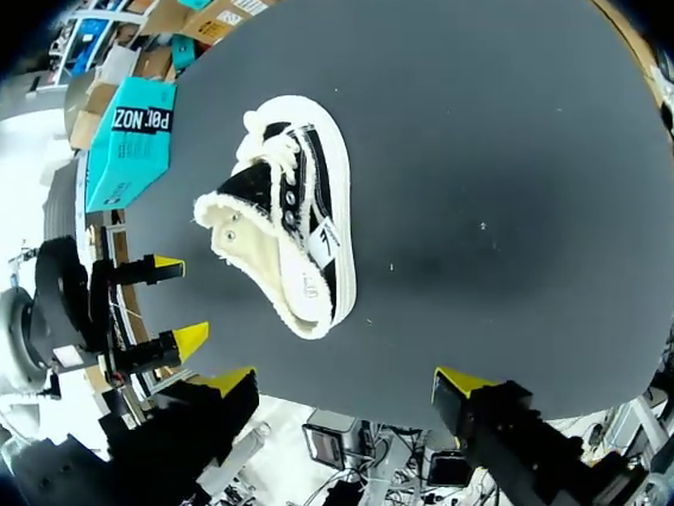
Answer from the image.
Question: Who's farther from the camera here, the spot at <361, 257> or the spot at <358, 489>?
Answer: The spot at <358, 489>.

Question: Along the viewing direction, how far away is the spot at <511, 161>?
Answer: 18.2 centimeters.

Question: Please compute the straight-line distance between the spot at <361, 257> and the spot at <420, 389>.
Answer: 16.9 centimeters.

